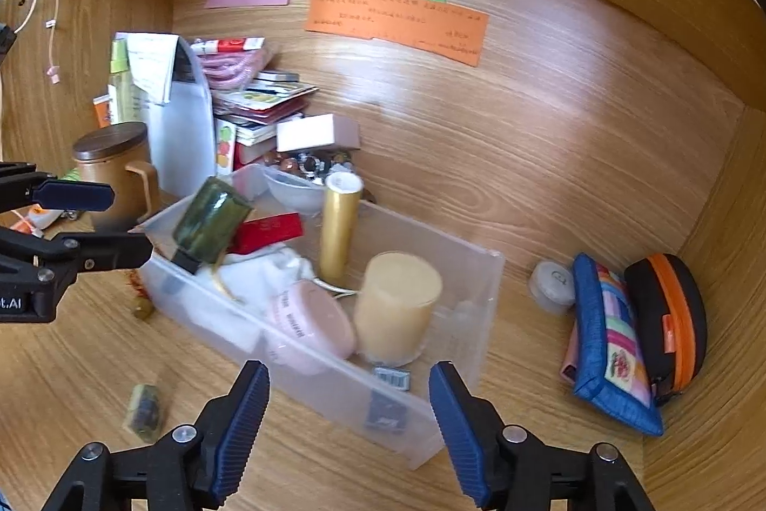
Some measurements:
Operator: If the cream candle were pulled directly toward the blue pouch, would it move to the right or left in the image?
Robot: Right
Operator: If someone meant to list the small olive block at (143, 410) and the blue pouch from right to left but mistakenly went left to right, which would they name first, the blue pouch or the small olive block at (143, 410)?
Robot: The small olive block
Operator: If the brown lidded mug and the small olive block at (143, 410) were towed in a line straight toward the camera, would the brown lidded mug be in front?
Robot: No
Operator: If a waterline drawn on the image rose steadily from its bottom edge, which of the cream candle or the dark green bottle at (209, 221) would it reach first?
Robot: The cream candle
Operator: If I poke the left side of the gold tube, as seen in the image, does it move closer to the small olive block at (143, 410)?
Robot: No
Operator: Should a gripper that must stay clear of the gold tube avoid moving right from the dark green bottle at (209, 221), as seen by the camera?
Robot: Yes
